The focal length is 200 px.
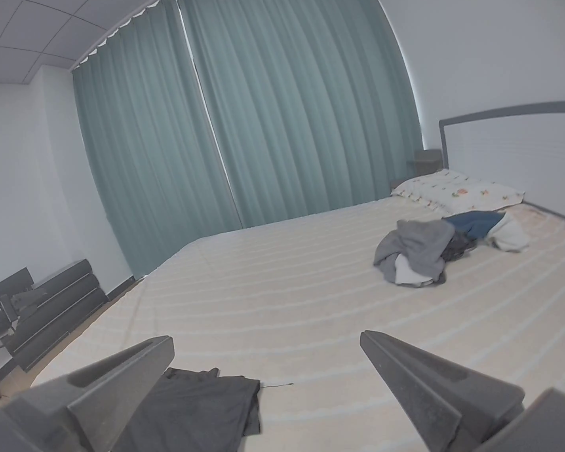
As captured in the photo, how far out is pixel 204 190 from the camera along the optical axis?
1764mm

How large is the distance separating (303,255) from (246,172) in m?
1.100

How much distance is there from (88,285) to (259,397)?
7.654 feet

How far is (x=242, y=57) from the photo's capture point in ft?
4.570

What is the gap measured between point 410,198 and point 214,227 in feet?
5.245

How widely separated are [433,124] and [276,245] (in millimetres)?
1461

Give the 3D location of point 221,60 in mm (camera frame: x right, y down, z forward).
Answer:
(-476, -1400, 1405)

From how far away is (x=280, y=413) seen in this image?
0.265 metres

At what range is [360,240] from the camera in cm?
84.0

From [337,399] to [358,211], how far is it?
1094 millimetres

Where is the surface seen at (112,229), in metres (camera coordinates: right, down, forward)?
(-2.010, 0.020, 1.953)

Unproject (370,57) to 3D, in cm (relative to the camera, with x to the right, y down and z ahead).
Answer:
(72.8, -134.2, 132.7)

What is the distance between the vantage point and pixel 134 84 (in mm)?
1483

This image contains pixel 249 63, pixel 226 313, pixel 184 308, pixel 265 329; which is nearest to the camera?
pixel 265 329

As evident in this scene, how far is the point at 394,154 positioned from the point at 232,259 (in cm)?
152.9

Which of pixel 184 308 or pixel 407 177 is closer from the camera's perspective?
pixel 184 308

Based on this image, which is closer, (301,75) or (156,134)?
(301,75)

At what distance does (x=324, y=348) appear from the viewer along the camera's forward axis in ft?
1.264

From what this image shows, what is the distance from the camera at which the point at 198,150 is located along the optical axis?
165.6 centimetres

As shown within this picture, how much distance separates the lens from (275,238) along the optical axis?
112.7 centimetres

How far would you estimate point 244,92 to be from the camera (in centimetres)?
148.6

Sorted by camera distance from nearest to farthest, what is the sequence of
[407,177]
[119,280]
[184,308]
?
[184,308], [407,177], [119,280]
